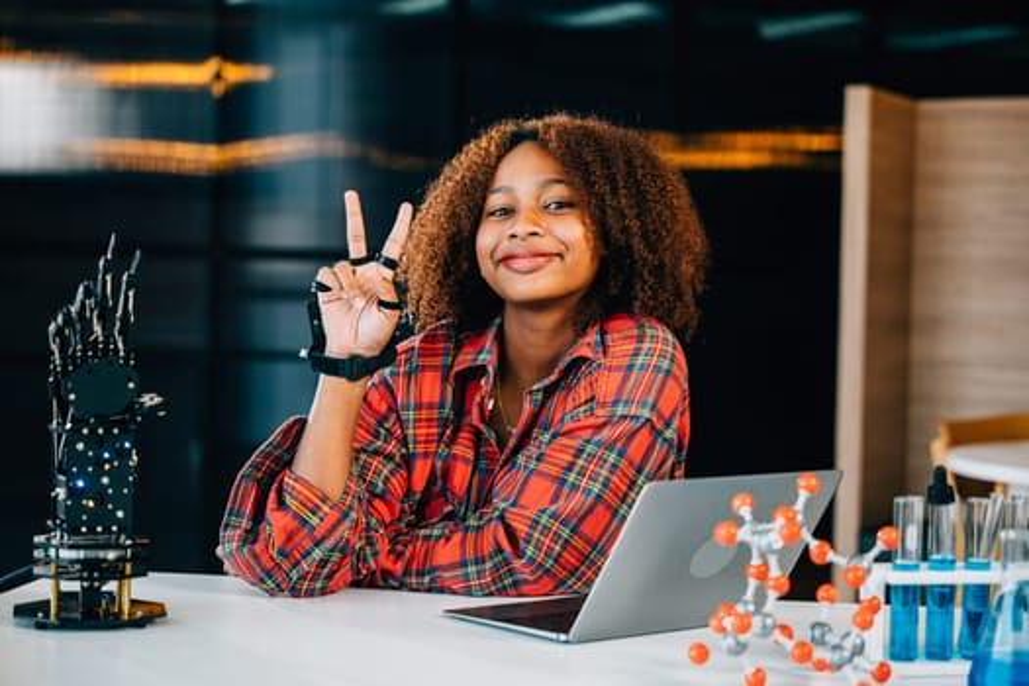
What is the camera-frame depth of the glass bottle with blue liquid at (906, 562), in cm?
151.6
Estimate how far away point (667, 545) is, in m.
1.603
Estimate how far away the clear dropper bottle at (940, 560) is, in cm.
152.0
